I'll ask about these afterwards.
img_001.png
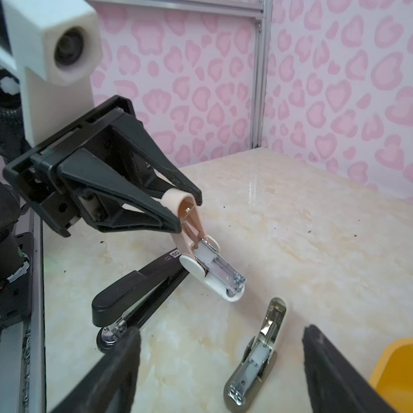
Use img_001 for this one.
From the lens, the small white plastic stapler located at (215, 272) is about 19 centimeters away.
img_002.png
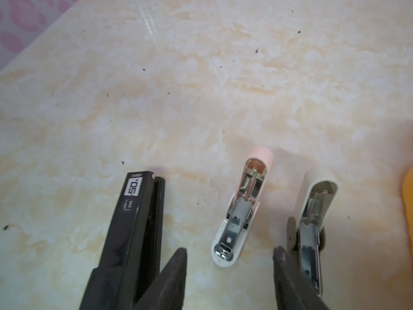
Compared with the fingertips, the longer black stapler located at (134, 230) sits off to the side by 8 centimeters to the left.
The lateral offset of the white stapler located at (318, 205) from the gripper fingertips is 7 centimeters to the right.
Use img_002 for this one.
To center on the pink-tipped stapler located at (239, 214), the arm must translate right.
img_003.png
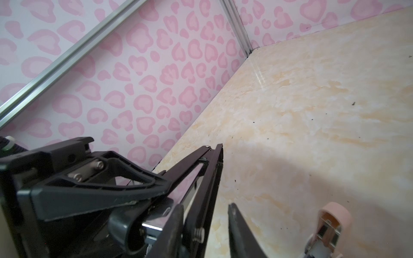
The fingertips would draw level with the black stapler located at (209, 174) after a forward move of 5 centimeters.
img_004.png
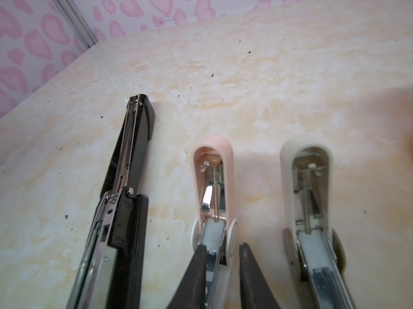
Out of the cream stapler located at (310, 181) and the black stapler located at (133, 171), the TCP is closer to the cream stapler.
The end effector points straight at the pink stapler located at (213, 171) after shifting 0 centimeters to the left and 4 centimeters up.
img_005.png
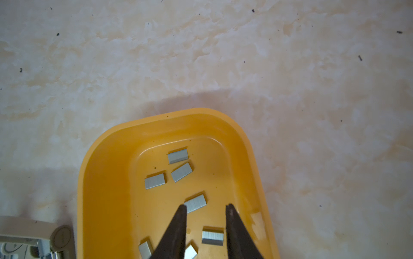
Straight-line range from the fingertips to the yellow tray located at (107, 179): 12 centimeters.
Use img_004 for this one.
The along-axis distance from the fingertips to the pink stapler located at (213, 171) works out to 2 centimeters.
